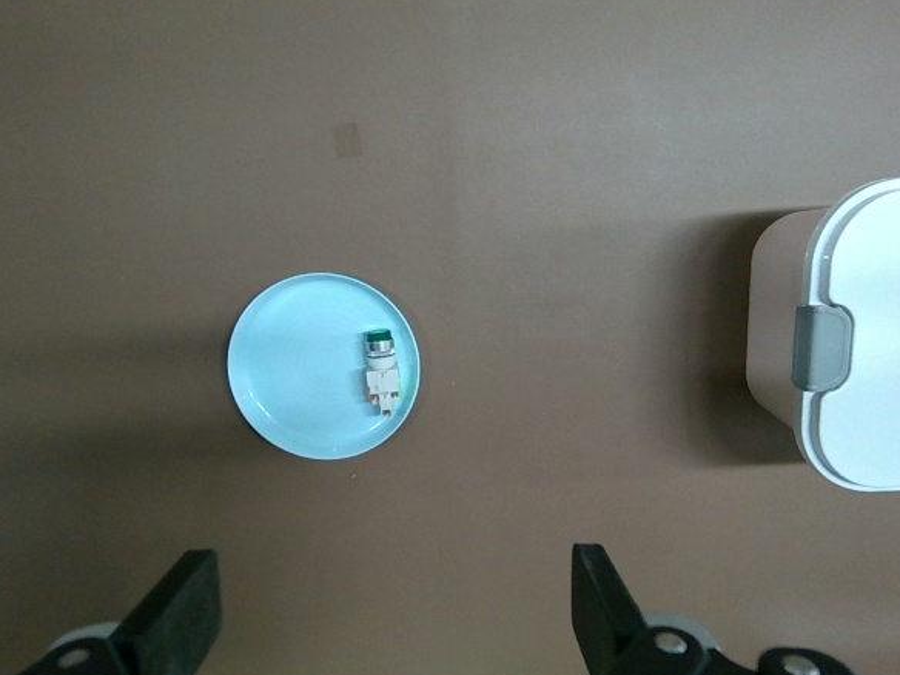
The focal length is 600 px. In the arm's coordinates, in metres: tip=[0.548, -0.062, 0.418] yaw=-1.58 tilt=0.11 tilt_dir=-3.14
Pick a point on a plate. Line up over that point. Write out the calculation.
Plate: at (288, 369)
Going straight down, the gripper lands at: (425, 313)
Error right in the picture ≈ -0.135 m
Error up in the picture ≈ -0.050 m
Picture right, in the arm's axes = (cos(yaw), sin(yaw)) = (cos(-1.58), sin(-1.58)) = (-0.009, -1.000)
Picture up, in the arm's axes = (-sin(yaw), cos(yaw)) = (1.000, -0.009)
Move = error right × picture right + error up × picture up = -0.135 × (-0.009, -1.000) + (-0.050) × (1.000, -0.009) = (-0.049, 0.135) m
Target = tip + move = (0.548, -0.062) + (-0.049, 0.135) = (0.499, 0.073) m
Distance to move = √((-0.049)² + 0.135²) = 0.144 m
Lined up before the move (within 0.02 m)? 0.144 ≥ 0.02, so no
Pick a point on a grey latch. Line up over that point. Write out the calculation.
Grey latch: at (820, 344)
Going straight down, the gripper lands at: (425, 313)
Error right in the picture ≈ 0.293 m
Error up in the picture ≈ -0.005 m
Picture right, in the arm's axes = (cos(yaw), sin(yaw)) = (cos(-1.58), sin(-1.58)) = (-0.009, -1.000)
Picture up, in the arm's axes = (-sin(yaw), cos(yaw)) = (1.000, -0.009)
Move = error right × picture right + error up × picture up = 0.293 × (-0.009, -1.000) + (-0.005) × (1.000, -0.009) = (-0.008, -0.293) m
Target = tip + move = (0.548, -0.062) + (-0.008, -0.293) = (0.540, -0.355) m
Distance to move = √((-0.008)² + (-0.293)²) = 0.293 m
Lined up before the move (within 0.02 m)? 0.293 ≥ 0.02, so no
